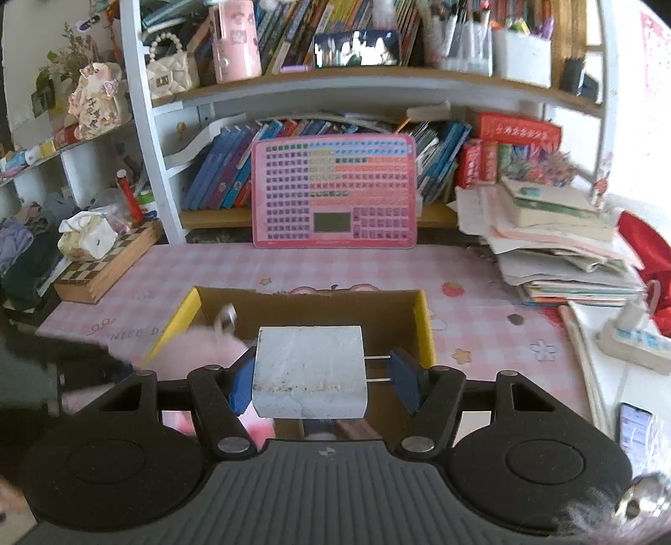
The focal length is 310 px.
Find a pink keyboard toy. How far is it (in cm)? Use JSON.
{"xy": [331, 190], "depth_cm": 57.0}
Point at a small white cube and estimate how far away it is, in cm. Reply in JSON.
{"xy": [308, 371], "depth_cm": 11.7}
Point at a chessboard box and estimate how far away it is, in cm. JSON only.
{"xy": [84, 281], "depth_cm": 48.6}
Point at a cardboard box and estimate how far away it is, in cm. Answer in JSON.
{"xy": [392, 318], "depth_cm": 30.5}
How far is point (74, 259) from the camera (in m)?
0.540
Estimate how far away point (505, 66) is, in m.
0.371
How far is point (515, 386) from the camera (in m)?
0.073
